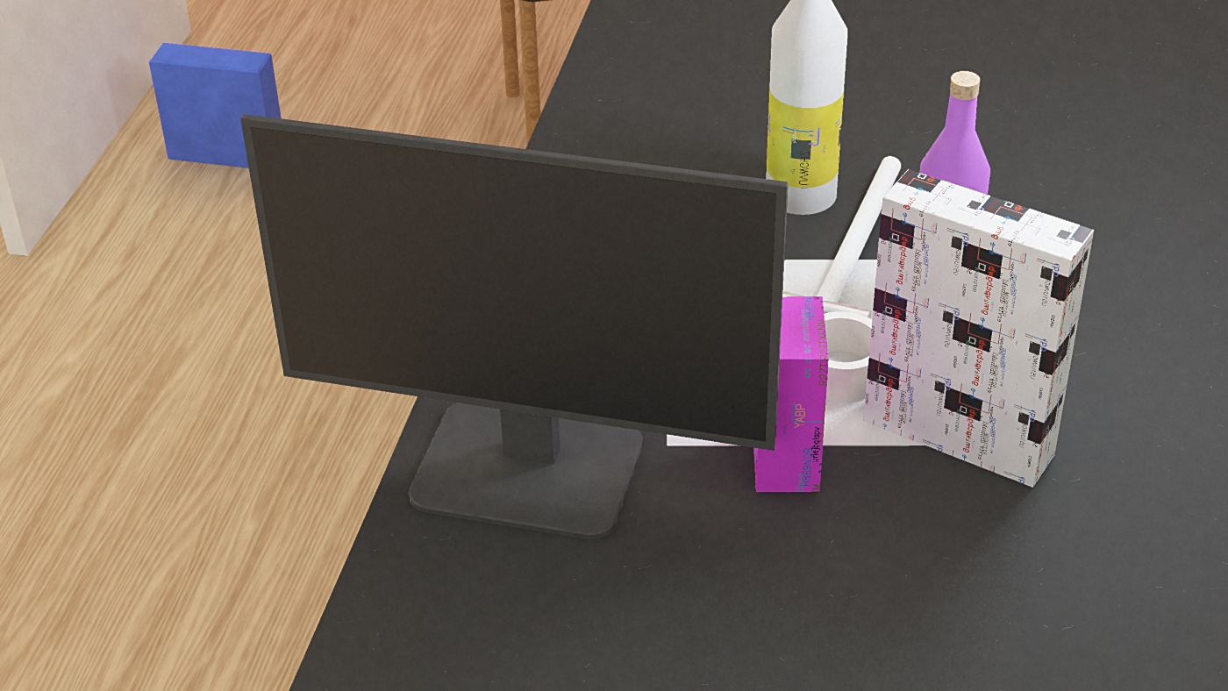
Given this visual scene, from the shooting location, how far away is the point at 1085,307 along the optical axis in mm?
2234

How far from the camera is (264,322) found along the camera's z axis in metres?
3.338

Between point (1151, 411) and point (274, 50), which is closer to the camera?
point (1151, 411)

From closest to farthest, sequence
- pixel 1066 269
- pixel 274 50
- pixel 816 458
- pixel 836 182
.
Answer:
pixel 1066 269
pixel 816 458
pixel 836 182
pixel 274 50

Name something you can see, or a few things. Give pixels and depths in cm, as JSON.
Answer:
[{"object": "box", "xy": [974, 324], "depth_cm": 192.7}]

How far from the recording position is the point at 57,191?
357.3cm

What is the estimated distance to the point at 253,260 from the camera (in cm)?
347.2

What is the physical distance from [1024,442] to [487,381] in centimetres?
55.0

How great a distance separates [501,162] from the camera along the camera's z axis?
178.7 centimetres

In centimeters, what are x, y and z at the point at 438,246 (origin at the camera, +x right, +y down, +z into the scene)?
(-16.9, -9.5, 187.0)

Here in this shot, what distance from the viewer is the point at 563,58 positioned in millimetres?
3978

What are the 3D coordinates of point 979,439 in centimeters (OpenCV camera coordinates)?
(37.8, 9.8, 201.1)

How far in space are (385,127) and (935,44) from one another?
142.5cm

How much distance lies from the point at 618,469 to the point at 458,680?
1.025 ft

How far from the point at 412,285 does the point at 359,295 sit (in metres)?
0.062

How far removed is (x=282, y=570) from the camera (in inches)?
113.71

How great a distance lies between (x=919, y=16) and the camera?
8.987 ft

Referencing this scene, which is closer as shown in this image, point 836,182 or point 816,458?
point 816,458
